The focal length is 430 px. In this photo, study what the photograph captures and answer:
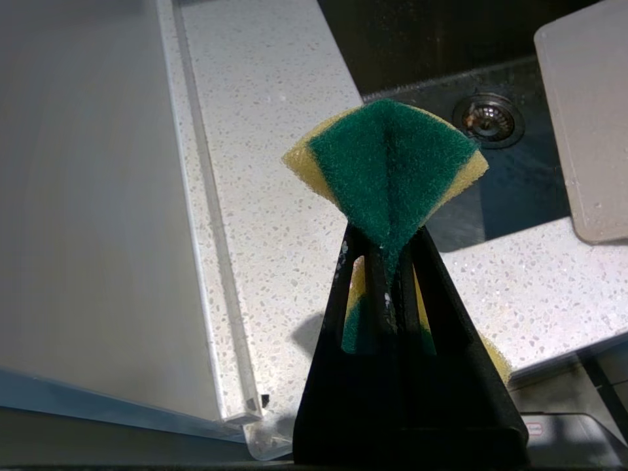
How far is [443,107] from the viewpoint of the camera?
0.698 meters

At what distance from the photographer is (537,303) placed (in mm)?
302

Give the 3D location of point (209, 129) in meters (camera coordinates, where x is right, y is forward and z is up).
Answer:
(-0.100, 0.420, 0.102)

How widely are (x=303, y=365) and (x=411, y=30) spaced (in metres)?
0.548

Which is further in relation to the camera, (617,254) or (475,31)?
(475,31)

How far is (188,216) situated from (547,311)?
0.272m

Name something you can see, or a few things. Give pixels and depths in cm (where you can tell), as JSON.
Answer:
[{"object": "sink drain", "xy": [490, 120], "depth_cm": 68.0}, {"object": "green-and-yellow sponge", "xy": [386, 163]}]

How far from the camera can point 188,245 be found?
11.67 inches

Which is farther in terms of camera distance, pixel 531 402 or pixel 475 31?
pixel 531 402

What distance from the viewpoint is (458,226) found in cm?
58.9

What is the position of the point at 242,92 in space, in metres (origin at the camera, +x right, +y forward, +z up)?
(-0.072, 0.443, 0.146)

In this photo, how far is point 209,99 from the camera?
1.446 ft

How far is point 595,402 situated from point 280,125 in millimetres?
992

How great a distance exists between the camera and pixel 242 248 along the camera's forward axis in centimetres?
35.2

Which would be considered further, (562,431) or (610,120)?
(562,431)

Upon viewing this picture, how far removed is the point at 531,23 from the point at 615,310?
22.37 inches

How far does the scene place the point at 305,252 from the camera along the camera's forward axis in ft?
1.130

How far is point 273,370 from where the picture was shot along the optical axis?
30.3cm
